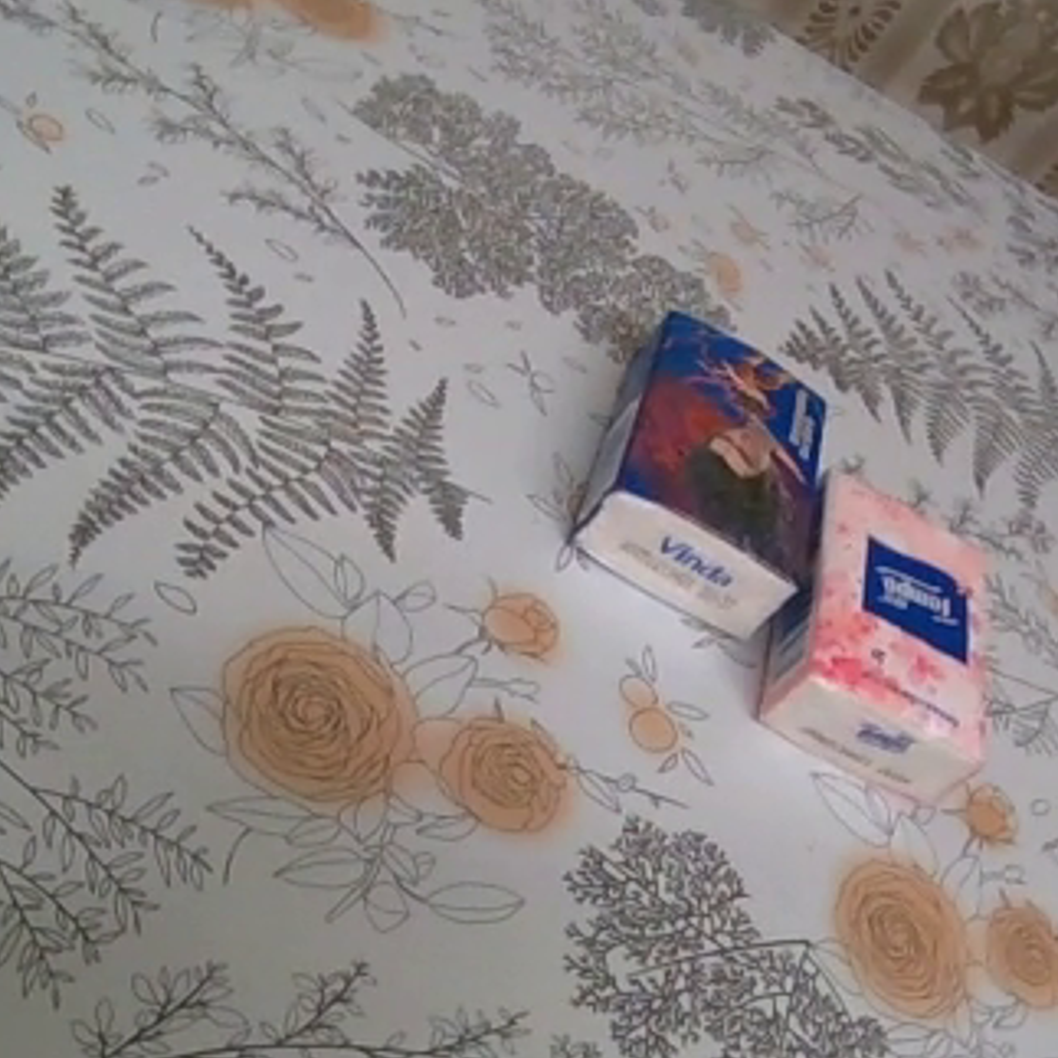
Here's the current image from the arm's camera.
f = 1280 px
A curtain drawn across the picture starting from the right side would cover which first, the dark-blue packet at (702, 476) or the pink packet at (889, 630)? the pink packet
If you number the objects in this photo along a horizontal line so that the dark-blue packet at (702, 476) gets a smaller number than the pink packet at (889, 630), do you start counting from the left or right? left
